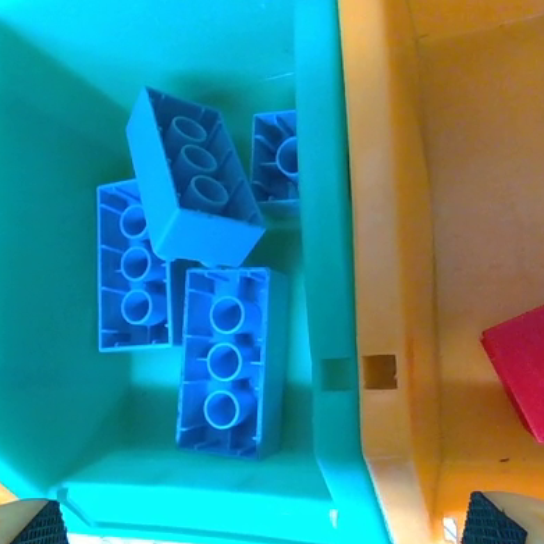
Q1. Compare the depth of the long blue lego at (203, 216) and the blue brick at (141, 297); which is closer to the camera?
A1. The long blue lego, by the look of it.

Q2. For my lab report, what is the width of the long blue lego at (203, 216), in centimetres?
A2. Maybe 3.6 cm.

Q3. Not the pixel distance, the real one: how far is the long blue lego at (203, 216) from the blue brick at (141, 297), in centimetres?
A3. Roughly 5.5 cm.

